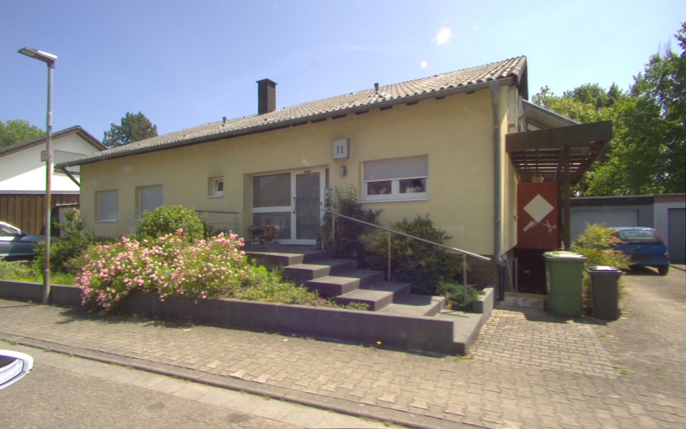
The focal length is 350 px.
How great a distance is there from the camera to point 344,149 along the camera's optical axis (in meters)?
8.49

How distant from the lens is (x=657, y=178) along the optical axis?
25.5 m

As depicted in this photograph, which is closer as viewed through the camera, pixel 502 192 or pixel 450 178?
pixel 502 192

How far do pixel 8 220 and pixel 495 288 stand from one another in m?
19.3

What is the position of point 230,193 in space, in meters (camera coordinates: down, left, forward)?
(-0.78, 3.43, 10.62)

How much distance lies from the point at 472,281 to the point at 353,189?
3.34 meters

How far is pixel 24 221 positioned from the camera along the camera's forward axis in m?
15.6

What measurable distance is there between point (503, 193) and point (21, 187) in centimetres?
2270

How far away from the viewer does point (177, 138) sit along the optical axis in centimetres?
1252

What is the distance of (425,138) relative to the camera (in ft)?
25.3

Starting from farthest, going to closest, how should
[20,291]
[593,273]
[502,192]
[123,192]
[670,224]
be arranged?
[670,224] > [123,192] > [20,291] > [502,192] > [593,273]

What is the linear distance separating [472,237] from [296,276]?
3.75 m

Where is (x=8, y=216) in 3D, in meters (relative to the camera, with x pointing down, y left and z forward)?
(-0.18, 14.45, 15.12)

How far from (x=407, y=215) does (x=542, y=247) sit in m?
7.09

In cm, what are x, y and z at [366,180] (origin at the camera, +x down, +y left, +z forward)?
(-95, -57, 859)

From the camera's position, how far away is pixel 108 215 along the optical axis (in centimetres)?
1411

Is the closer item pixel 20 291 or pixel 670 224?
pixel 20 291

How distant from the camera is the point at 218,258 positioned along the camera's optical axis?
6309mm

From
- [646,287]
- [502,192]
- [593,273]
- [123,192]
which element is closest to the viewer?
[593,273]

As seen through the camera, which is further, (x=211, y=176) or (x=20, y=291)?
(x=211, y=176)

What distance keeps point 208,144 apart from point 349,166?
16.9 feet

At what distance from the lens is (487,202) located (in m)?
7.10

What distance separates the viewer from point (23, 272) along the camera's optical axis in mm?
9514
